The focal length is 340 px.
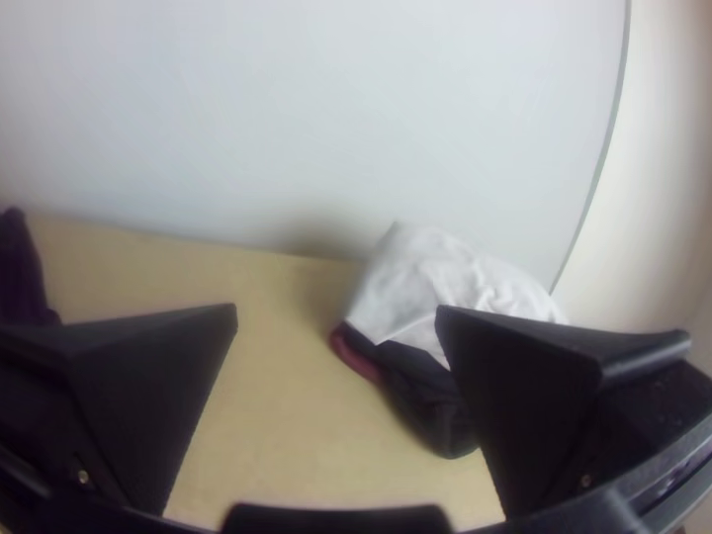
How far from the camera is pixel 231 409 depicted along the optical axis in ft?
1.013

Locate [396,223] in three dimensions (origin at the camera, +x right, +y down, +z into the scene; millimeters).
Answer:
(56, -59, 468)

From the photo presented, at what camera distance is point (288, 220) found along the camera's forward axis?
2.203 feet

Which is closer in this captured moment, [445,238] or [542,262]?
[445,238]

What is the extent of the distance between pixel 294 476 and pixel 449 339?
248 millimetres

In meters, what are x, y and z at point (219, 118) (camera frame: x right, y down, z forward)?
(-0.254, -0.272, 0.549)

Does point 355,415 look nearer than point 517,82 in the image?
Yes

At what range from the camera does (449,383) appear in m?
0.337

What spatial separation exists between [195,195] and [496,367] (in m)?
0.687

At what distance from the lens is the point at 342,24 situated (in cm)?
46.4

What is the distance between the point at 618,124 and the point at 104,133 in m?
1.150

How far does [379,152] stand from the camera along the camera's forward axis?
1.964ft

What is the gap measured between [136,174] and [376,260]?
55.5 centimetres

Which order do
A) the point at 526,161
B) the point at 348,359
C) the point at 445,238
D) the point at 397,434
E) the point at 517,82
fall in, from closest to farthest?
the point at 397,434 → the point at 348,359 → the point at 445,238 → the point at 517,82 → the point at 526,161

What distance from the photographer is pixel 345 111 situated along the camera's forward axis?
554 mm

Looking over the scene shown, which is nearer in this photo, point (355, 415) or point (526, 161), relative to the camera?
point (355, 415)

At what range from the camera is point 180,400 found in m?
0.072

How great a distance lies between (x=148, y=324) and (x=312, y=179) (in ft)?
1.934

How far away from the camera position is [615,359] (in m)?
0.044

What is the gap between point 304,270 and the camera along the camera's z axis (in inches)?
21.25

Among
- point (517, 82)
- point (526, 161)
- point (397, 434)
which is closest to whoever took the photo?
point (397, 434)

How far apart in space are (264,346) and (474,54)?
580mm

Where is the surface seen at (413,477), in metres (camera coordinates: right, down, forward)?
(0.057, 0.202, 0.277)
